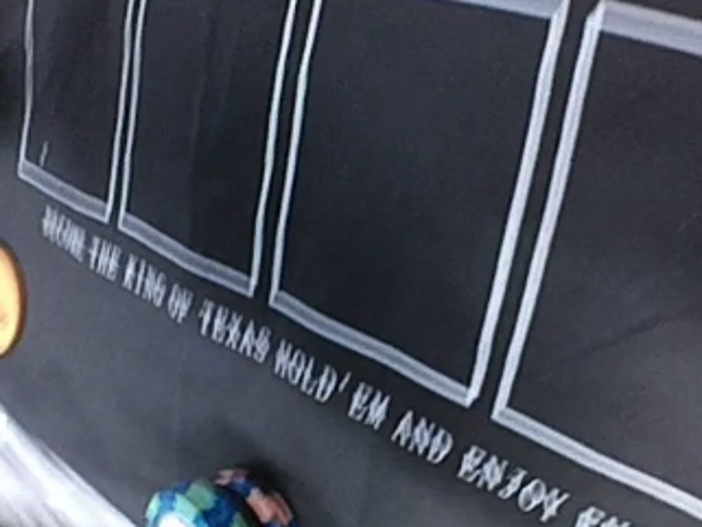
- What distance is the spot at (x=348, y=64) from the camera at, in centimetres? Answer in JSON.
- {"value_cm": 18.3}
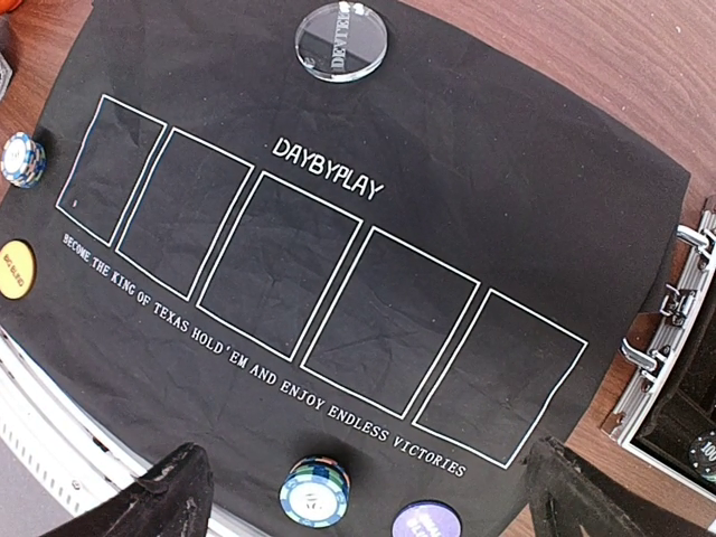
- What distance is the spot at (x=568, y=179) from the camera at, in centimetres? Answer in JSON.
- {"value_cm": 21.1}
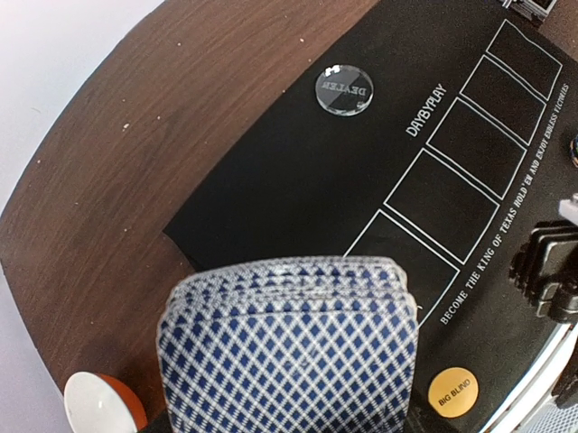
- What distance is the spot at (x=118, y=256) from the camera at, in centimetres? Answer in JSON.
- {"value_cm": 31.6}
